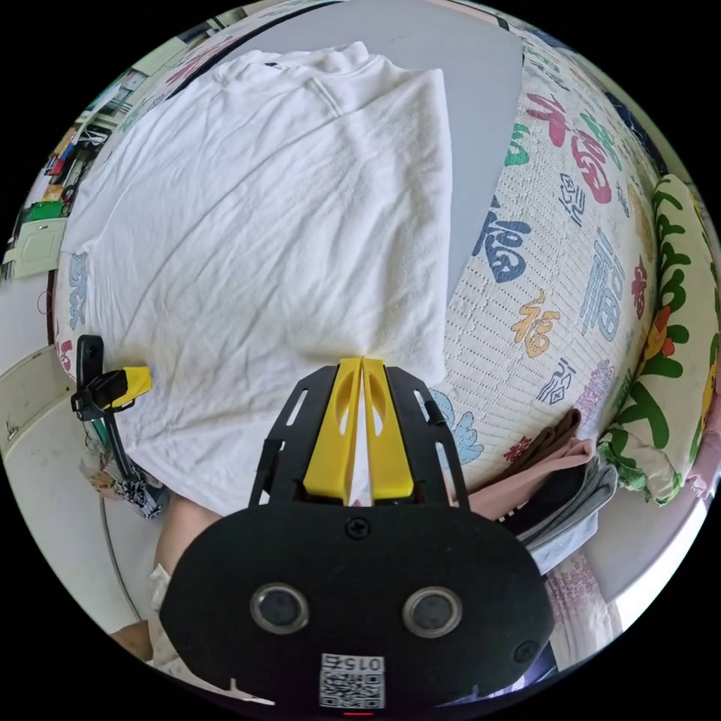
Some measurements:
From the camera's viewpoint, the closer of the spot at (191, 497) and the spot at (348, 192) is the spot at (348, 192).
In camera coordinates, the spot at (481, 500) has a depth of 0.25 metres.
Between the spot at (337, 455) and the spot at (190, 418), the distance is 0.21 metres.
The spot at (190, 418) appears at a camera distance of 0.18 metres.
A straight line from the spot at (481, 500) to the spot at (191, 497) would be 0.46 metres long.
